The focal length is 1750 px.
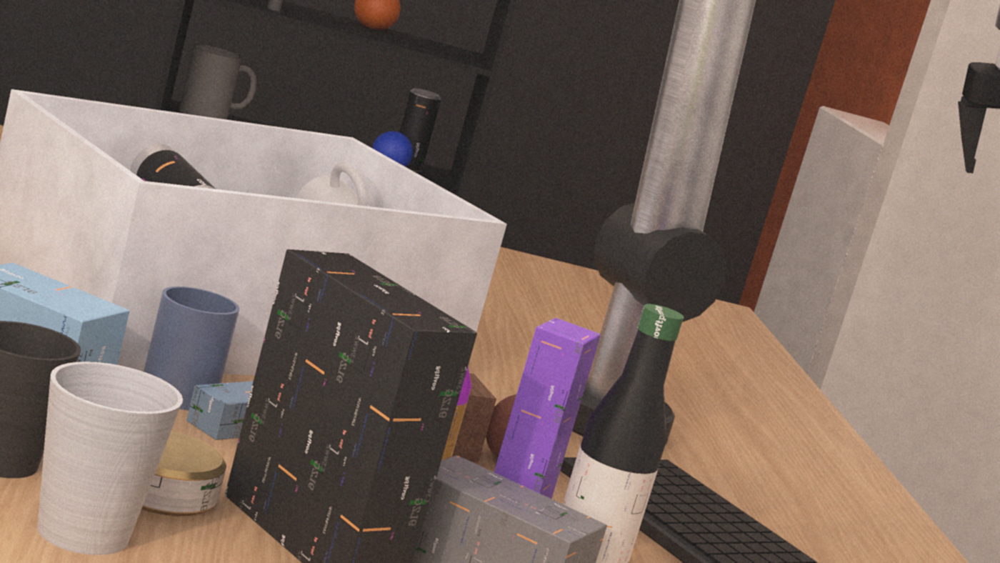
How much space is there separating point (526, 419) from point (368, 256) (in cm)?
38.6

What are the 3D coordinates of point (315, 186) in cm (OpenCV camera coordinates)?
(-19.6, -10.1, 185.4)

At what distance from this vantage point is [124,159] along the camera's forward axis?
1.787 metres

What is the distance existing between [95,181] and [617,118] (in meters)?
2.801

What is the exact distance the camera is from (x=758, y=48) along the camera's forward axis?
423.3cm

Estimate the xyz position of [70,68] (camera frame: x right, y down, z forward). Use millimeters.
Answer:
(-1013, -503, 4118)

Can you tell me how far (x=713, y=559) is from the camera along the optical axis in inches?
56.46

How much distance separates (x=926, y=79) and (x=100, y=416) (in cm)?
191.7

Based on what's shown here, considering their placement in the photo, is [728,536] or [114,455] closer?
[114,455]

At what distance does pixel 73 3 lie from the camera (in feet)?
13.385

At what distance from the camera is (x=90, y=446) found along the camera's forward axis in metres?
1.138

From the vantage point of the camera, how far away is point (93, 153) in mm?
1548

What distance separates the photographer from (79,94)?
413.5 cm

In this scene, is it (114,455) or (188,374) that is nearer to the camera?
(114,455)

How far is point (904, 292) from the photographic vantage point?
2.848m

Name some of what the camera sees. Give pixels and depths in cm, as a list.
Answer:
- bottle (626, 439): 126.5 cm
- mug (191, 339): 146.0 cm

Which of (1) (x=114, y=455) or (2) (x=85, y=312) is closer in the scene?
(1) (x=114, y=455)

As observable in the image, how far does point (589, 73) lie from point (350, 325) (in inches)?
120.63
